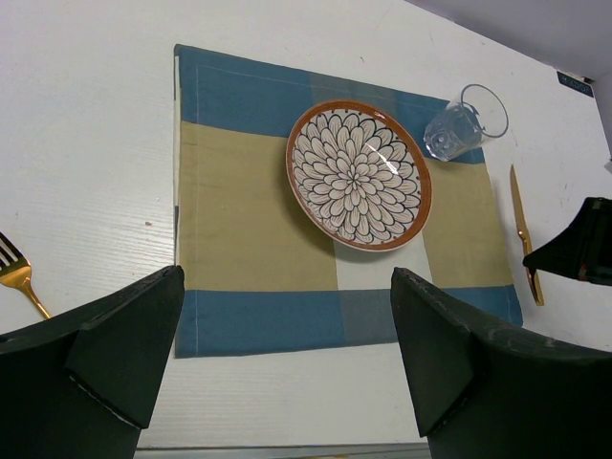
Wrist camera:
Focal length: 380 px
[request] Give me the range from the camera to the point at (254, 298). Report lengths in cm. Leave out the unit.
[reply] 40.2
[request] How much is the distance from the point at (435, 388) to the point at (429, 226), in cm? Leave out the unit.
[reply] 45.0
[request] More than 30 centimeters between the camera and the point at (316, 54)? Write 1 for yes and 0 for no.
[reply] 1
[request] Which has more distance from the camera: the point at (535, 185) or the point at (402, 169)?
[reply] point at (535, 185)
